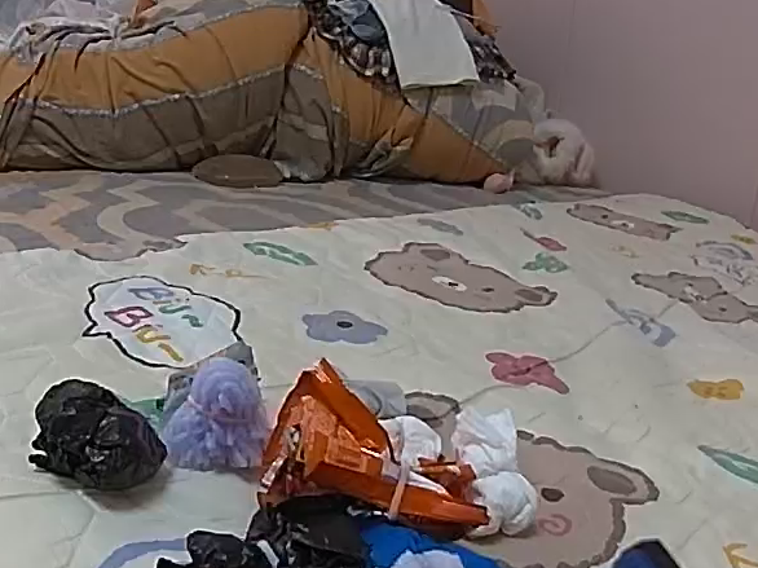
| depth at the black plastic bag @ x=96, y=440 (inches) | 16.9 |
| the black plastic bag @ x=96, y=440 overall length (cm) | 7.8 |
